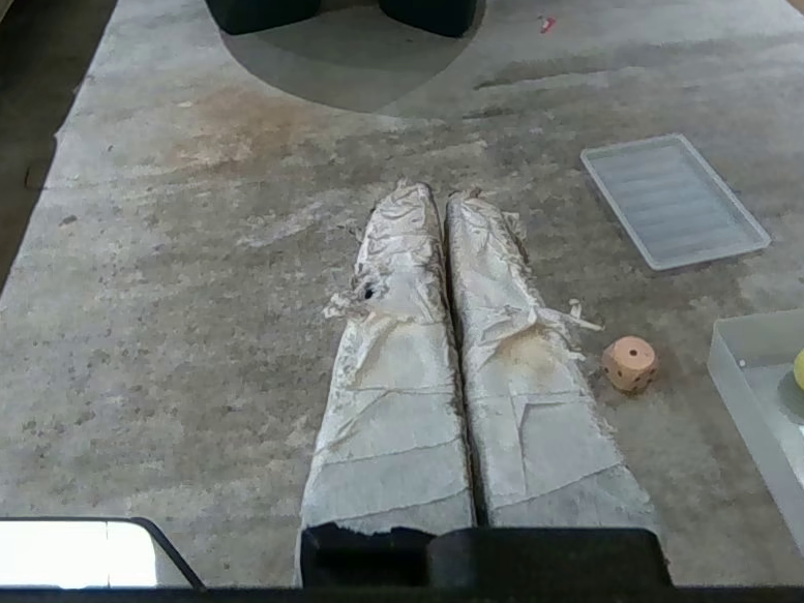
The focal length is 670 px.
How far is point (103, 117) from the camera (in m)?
1.330
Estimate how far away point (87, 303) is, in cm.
99.2
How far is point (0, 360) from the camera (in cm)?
93.3
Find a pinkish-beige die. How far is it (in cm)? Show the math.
Location: (630, 364)
Edge pixels: (613, 341), (646, 385)
Size in the image = √((646 - 613)² + (385 - 341)²) = 55 px
Physical size ≈ 6.4 cm
Distance from the camera = focal length × physical size / size in the image = 670 × 6.4 / 55 = 78.0 cm
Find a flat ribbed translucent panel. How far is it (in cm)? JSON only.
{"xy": [675, 200], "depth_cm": 103.5}
